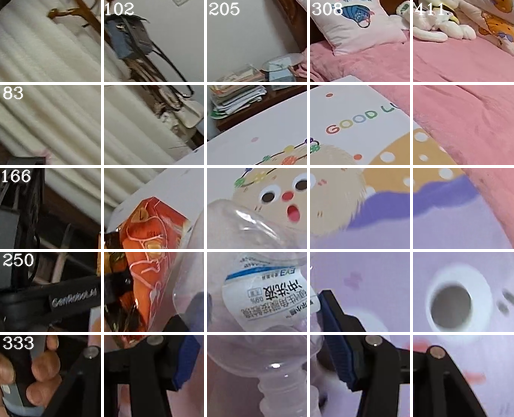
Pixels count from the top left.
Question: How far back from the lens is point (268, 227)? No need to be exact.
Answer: about 4 inches

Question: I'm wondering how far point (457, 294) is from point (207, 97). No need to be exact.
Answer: about 51 inches

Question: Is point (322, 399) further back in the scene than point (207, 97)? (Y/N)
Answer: N

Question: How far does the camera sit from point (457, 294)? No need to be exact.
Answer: about 5 inches

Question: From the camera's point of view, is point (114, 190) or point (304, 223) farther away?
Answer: point (114, 190)

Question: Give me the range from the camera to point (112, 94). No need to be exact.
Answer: about 22 inches

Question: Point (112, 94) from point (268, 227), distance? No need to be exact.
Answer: about 29 inches

